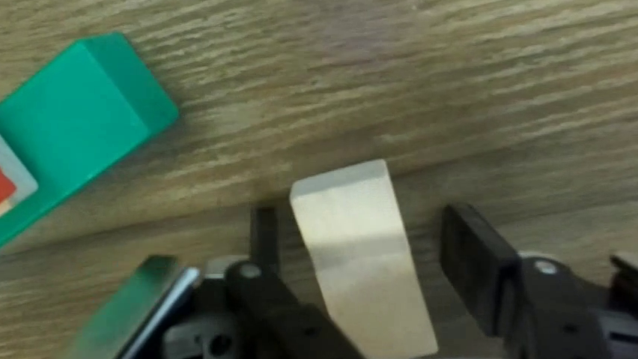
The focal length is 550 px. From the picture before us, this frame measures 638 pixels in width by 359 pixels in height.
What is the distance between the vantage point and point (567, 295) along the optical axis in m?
0.109

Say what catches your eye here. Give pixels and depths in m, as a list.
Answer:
- wooden block [368,258]: 0.160 m

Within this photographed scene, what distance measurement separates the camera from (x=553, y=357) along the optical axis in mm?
87

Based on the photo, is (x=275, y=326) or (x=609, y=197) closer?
(x=275, y=326)

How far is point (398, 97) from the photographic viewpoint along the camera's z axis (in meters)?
0.160

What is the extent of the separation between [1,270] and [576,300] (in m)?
0.172

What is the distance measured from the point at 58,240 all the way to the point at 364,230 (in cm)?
10.0

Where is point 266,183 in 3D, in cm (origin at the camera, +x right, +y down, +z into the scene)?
(-1.6, 0.1, 16.9)

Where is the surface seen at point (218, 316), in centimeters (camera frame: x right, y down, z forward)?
(-2.1, 2.8, 11.1)

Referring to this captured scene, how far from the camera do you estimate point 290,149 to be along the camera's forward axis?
16.5 centimetres

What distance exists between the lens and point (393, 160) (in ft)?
0.546

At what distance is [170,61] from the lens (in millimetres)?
157

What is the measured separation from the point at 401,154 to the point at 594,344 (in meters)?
0.085

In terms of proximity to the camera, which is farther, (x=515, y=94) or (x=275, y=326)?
(x=515, y=94)

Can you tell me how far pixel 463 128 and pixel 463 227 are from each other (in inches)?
1.19

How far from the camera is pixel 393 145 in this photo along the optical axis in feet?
0.541

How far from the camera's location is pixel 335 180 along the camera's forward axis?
0.160 m

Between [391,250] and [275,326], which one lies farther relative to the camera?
[391,250]
